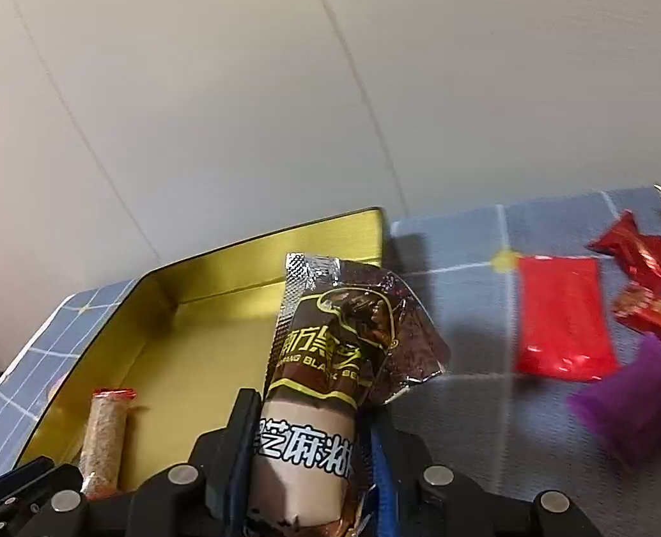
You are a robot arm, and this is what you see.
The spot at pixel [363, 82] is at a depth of 352 mm.
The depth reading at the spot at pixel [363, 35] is 322 mm.
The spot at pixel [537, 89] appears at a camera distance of 303 mm.
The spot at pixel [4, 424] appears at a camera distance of 374 mm.
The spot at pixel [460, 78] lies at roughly 323 mm from the camera.
